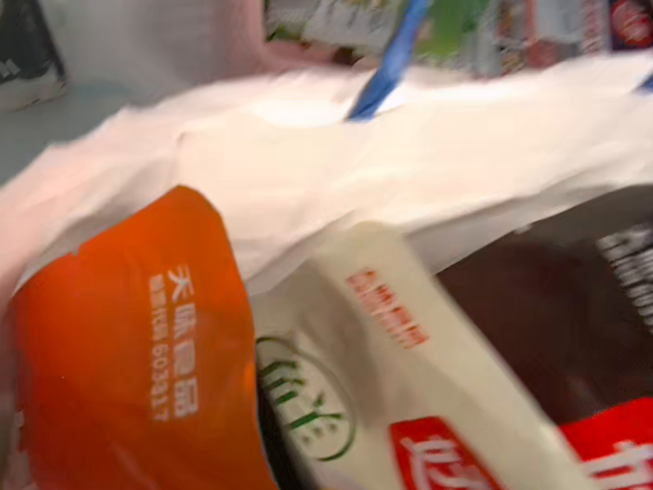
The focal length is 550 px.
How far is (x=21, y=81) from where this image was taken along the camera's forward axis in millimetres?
328

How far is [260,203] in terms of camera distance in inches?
6.41

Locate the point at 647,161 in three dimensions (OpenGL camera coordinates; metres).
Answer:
(0.098, 0.023, -0.213)

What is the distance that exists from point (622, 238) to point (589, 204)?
1.6cm

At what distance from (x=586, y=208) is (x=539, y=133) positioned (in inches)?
1.13

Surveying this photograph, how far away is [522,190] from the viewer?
201mm

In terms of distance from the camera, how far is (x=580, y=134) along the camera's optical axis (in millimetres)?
190

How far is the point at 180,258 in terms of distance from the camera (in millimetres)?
131

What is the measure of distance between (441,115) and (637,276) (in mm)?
69

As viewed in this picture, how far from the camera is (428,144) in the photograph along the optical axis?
0.554 feet

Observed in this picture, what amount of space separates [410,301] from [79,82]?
0.994ft

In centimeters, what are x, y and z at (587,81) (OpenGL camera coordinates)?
(6.6, 4.0, -17.7)

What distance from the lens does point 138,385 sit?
4.93 inches

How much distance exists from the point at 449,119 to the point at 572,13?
0.399m

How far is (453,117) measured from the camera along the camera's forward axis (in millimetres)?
164

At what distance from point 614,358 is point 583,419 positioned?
0.018 m

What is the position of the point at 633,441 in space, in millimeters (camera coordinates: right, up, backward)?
(76, -49, -164)

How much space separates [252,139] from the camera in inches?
5.64
